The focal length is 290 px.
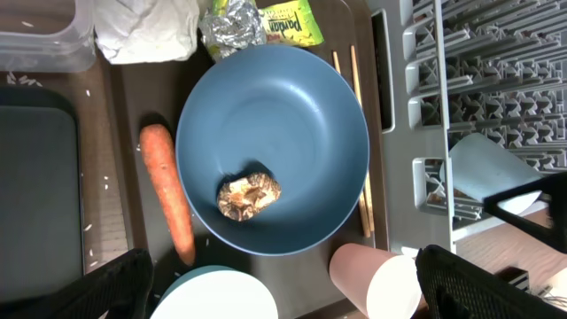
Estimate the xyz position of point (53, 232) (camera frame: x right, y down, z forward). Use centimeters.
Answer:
(-19.5, 6.1, 23.8)

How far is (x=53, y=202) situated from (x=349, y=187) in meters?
0.277

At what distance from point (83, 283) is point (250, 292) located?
0.215 metres

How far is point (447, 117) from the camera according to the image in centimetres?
29.9

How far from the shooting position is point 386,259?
11.42 inches

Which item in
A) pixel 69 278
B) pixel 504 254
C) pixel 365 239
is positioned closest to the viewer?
pixel 69 278

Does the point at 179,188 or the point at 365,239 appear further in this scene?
the point at 365,239

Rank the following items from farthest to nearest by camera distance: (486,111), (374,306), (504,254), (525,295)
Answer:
(504,254) > (486,111) > (374,306) > (525,295)

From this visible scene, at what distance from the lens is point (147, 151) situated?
247 mm

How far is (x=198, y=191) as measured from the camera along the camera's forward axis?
0.867 ft

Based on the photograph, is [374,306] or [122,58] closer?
[122,58]

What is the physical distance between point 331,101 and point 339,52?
3.09 inches

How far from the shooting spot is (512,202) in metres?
0.282

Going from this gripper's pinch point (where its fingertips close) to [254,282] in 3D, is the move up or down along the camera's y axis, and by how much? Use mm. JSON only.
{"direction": "down", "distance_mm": 78}

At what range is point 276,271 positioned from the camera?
0.327 metres

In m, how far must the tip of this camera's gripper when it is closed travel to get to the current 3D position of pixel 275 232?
0.210

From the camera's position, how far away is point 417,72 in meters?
0.330

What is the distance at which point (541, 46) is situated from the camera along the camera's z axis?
48.7cm

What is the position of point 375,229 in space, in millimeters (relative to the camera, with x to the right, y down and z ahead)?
(119, 93, 382)

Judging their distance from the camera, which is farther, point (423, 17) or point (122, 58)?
point (423, 17)

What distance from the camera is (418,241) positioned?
34.3 centimetres

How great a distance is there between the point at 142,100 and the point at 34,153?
9.4cm

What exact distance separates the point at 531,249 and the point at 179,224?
664 millimetres

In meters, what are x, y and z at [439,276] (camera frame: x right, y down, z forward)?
(0.045, 0.034, 0.083)

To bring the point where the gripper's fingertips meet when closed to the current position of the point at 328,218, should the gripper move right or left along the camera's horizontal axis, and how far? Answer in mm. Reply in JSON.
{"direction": "right", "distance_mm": 47}

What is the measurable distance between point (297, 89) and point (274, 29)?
6.8 cm

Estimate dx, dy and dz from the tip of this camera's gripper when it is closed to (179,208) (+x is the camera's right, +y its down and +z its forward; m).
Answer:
(-0.096, 0.011, 0.166)
